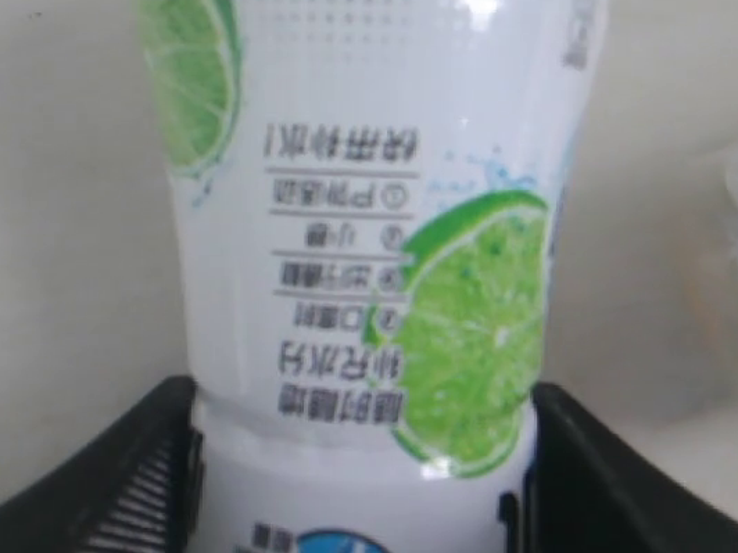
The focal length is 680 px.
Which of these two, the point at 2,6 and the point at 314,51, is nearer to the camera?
the point at 314,51

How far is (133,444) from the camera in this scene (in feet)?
0.30

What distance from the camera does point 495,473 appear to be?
0.294ft

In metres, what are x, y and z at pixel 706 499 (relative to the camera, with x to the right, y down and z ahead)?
(0.072, 0.048, 0.151)

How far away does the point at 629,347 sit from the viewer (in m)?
0.15

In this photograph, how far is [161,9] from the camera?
80 millimetres

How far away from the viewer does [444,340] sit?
83 millimetres

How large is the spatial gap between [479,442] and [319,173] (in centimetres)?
3.9

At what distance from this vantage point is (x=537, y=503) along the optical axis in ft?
0.35

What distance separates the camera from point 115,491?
0.267 ft

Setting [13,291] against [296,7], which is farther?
[13,291]

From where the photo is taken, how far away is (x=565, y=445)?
98 millimetres

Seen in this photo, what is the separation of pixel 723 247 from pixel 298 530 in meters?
0.10

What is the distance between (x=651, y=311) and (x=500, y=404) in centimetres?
7.2

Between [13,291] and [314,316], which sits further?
[13,291]

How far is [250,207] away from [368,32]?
0.080 feet

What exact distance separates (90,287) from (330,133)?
0.323 ft

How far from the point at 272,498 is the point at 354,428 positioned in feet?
0.04

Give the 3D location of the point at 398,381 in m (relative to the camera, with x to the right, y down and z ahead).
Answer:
(0.004, 0.013, 0.083)

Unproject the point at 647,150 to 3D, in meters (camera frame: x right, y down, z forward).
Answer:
(0.057, -0.026, 0.140)

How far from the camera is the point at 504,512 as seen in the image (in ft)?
0.30
